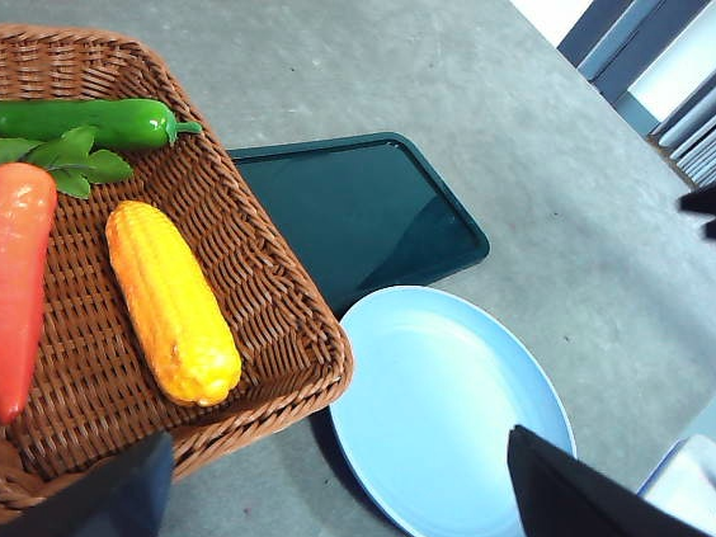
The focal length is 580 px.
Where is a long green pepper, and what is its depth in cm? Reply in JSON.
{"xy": [127, 123], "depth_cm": 35.9}
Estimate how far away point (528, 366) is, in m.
0.457
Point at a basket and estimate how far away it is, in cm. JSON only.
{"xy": [97, 400], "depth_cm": 30.1}
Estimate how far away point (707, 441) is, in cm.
54.7
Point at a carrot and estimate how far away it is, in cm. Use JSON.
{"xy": [18, 191], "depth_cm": 30.3}
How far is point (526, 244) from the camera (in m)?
0.602
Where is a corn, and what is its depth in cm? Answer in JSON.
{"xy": [182, 329], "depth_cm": 29.6}
